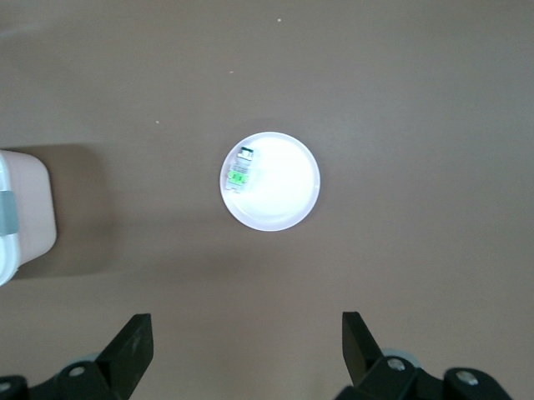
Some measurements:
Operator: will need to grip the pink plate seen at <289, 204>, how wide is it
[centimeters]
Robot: Around 18.7cm across.
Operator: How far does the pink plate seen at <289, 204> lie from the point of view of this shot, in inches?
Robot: It's about 24.3in away.
